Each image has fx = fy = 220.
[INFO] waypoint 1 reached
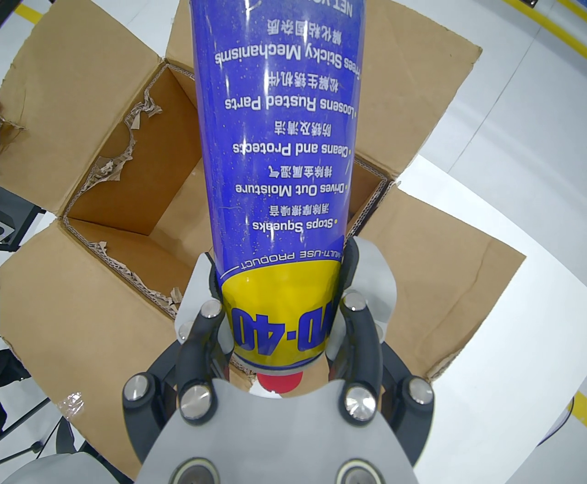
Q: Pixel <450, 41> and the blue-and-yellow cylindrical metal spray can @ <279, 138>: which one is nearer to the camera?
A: the blue-and-yellow cylindrical metal spray can @ <279, 138>
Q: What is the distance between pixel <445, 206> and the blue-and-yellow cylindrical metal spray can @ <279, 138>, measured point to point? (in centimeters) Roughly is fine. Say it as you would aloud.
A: thirty-nine centimetres
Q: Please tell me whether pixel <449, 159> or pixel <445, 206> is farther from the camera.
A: pixel <449, 159>
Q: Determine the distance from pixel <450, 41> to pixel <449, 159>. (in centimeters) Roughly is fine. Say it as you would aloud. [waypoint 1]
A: ninety-six centimetres
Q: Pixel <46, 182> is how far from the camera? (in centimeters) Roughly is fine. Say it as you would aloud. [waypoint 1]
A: twenty-three centimetres
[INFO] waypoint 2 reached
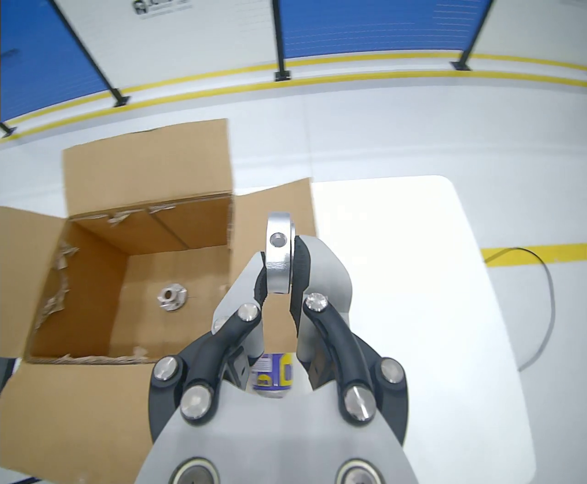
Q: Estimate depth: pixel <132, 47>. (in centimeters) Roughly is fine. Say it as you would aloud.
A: one hundred sixty centimetres
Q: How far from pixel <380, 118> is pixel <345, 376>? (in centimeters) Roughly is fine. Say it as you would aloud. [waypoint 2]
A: one hundred eighty-three centimetres
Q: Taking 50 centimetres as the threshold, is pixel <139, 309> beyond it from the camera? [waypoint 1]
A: no
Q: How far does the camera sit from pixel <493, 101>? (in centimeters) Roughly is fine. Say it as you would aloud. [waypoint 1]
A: ninety-eight centimetres
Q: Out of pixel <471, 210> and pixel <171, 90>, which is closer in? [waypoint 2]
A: pixel <471, 210>
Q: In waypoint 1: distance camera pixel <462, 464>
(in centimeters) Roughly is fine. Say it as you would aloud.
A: thirty-one centimetres
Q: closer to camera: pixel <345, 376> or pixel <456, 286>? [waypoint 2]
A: pixel <345, 376>
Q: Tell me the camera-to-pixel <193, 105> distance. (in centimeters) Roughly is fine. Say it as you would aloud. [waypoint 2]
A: one hundred seventy-nine centimetres
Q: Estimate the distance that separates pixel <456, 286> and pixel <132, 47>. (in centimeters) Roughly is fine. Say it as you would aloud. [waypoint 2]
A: two hundred fifty-three centimetres
